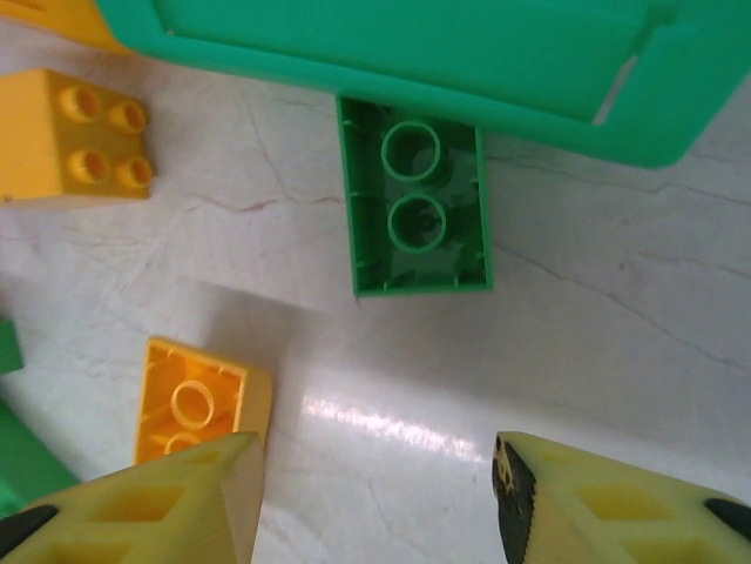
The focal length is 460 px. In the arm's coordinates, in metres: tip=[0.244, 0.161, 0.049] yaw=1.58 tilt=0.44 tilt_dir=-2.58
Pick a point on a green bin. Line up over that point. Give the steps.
Green bin: at (293, 59)
Where the gripper would land: (411, 394)
Gap right in the picture ≈ -0.019 m
Gap up in the picture ≈ 0.082 m
Picture right, in the arm's axes = (cos(yaw), sin(yaw)) = (cos(1.58), sin(1.58)) = (-0.009, 1.000)
Picture up, in the arm's axes = (-sin(yaw), cos(yaw)) = (-1.000, -0.009)
Move = gap right × picture right + gap up × picture up = -0.019 × (-0.009, 1.000) + 0.082 × (-1.000, -0.009) = (-0.082, -0.020) m
Goal = tip + move = (0.244, 0.161) + (-0.082, -0.020) = (0.162, 0.141) m
Distance to move = √((-0.082)² + (-0.020)²) = 0.084 m
Lined up already (within 0.02 m)? 0.084 ≥ 0.02, so no
